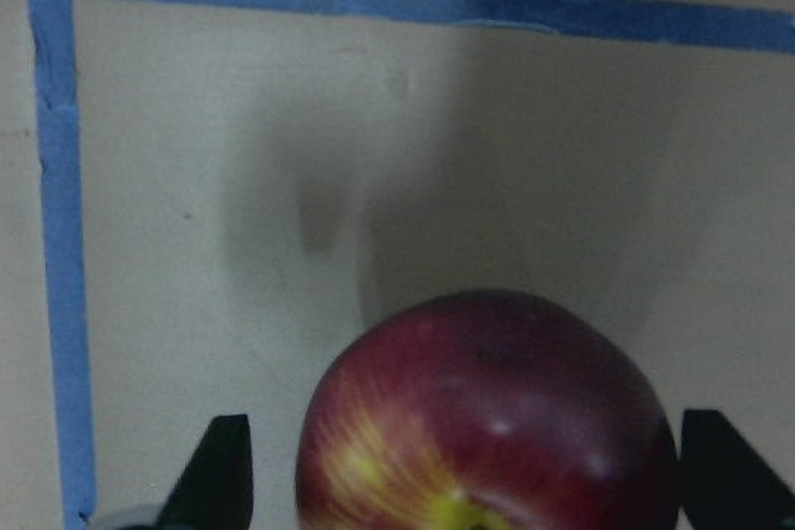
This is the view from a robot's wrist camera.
Pointing the TCP at the red apple means moving it in the image up.
